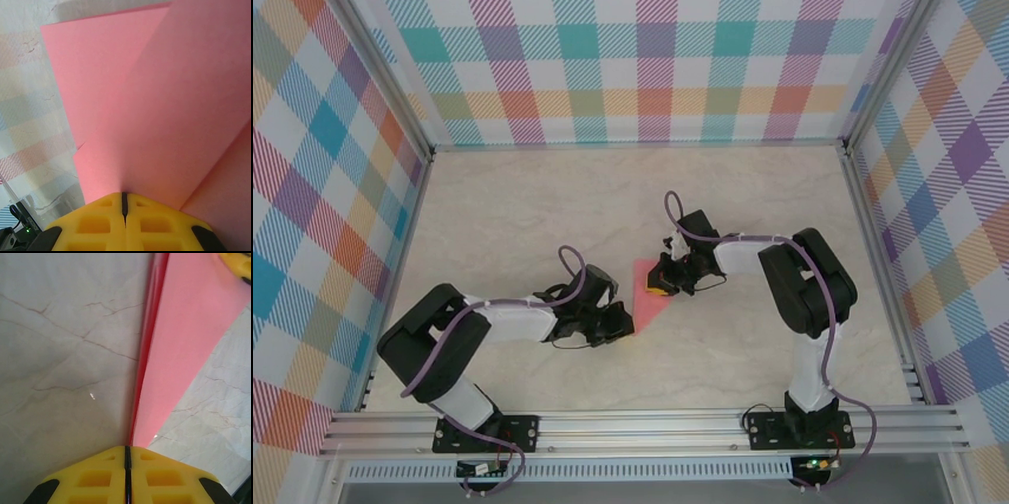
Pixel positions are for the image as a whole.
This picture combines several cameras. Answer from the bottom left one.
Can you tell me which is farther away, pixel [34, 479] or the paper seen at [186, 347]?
paper seen at [186, 347]

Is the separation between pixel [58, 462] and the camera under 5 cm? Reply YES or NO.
NO.

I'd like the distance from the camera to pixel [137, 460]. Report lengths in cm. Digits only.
7.4

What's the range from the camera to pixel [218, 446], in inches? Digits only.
7.2

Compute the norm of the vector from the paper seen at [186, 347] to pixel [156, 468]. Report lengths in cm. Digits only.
6.1

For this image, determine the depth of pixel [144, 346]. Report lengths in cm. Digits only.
8.5

